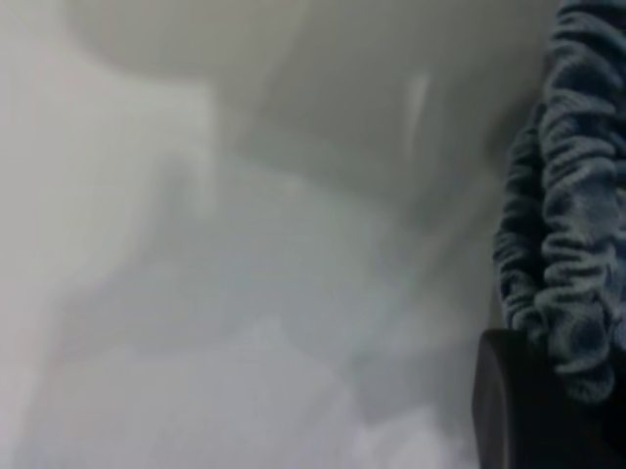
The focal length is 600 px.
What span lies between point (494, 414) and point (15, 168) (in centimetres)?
11.6

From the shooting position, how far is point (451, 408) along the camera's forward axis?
0.175m

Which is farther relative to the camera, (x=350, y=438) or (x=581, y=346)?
(x=350, y=438)

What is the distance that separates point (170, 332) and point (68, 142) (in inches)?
2.08

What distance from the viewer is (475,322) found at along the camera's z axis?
0.169 metres

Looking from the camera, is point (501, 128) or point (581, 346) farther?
point (501, 128)

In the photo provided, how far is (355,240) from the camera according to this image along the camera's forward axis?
6.17 inches

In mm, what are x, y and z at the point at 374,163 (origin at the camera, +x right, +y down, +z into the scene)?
(14, -20, 152)

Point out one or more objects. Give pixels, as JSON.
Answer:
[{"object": "ruched band", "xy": [581, 194]}]

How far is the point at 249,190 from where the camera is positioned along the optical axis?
0.488 feet

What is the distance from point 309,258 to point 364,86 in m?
0.045

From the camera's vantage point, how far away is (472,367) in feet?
0.565

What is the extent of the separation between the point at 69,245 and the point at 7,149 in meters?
0.026

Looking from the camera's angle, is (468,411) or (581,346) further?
(468,411)

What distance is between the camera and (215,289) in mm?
154

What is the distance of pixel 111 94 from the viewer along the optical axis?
0.138 metres

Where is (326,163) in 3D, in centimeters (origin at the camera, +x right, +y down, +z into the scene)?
(0.2, -2.0, 15.0)

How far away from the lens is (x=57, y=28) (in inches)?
5.23
